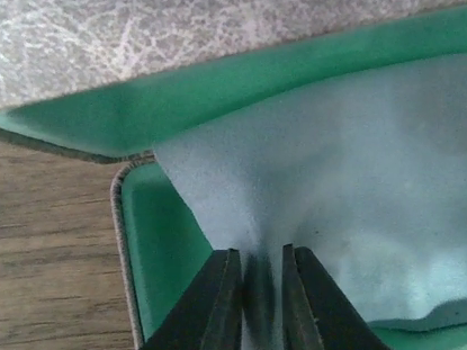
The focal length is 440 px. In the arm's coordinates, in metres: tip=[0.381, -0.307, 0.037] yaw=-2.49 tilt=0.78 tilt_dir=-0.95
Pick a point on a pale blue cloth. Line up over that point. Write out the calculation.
Pale blue cloth: pixel (436, 179)
Spot straight below the gripper: (262, 274)
Offset right in the picture ~ 0.046 m
Offset up in the picture ~ 0.024 m
Picture right, in the arm's axes = (cos(yaw), sin(yaw)) = (cos(-2.49), sin(-2.49)) = (-0.795, -0.606)
Picture up, in the arm's axes = (-sin(yaw), cos(yaw)) = (0.606, -0.795)
Move = offset right * picture right + offset up * picture up = 0.046 * (-0.795, -0.606) + 0.024 * (0.606, -0.795) = (-0.022, -0.047) m
Goal = tip + move = (0.381, -0.307) + (-0.022, -0.047) = (0.359, -0.354) m
Distance to move = sqrt((-0.022)**2 + (-0.047)**2) = 0.052 m
Already lined up (within 0.02 m)? 0.052 >= 0.02, so no
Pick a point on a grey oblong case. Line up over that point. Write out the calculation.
Grey oblong case: pixel (234, 9)
Spot straight below the gripper: (262, 274)
Offset right in the picture ~ -0.005 m
Offset up in the picture ~ 0.028 m
Picture right, in the arm's axes = (cos(yaw), sin(yaw)) = (cos(-2.49), sin(-2.49)) = (-0.795, -0.606)
Picture up, in the arm's axes = (-sin(yaw), cos(yaw)) = (0.606, -0.795)
Move = offset right * picture right + offset up * picture up = -0.005 * (-0.795, -0.606) + 0.028 * (0.606, -0.795) = (0.021, -0.019) m
Goal = tip + move = (0.381, -0.307) + (0.021, -0.019) = (0.402, -0.326) m
Distance to move = sqrt(0.021**2 + (-0.019)**2) = 0.028 m
Already lined up (within 0.02 m)? 0.028 >= 0.02, so no
